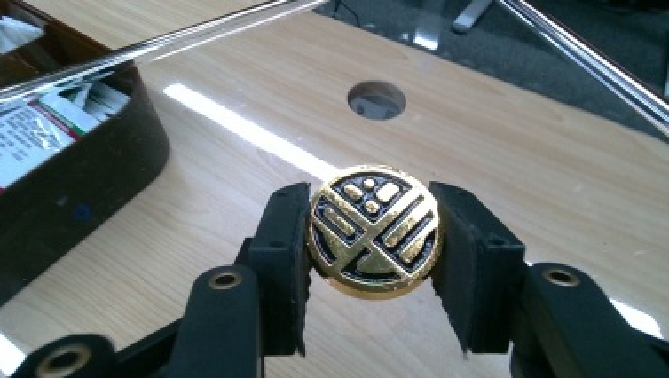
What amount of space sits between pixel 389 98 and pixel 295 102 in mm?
81

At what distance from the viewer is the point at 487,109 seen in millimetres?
327

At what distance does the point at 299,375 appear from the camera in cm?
20.3

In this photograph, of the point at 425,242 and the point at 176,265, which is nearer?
the point at 425,242

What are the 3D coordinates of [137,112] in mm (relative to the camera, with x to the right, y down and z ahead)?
(-121, -47, 236)

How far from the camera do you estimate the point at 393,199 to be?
0.090 meters

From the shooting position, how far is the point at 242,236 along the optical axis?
0.816 ft

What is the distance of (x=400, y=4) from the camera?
5.233 feet

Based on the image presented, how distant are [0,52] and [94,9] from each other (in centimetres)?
13.9

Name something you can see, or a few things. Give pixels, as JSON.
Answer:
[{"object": "lid", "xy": [581, 55]}]

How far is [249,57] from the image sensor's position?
14.06 inches

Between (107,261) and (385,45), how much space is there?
0.300m

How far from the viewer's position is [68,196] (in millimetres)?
218

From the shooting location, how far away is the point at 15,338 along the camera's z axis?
20.9 cm

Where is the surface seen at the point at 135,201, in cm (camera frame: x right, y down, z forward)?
(-13.6, 0.8, 26.2)

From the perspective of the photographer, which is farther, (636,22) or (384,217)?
(636,22)

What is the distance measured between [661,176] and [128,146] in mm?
378

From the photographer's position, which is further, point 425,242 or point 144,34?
point 144,34
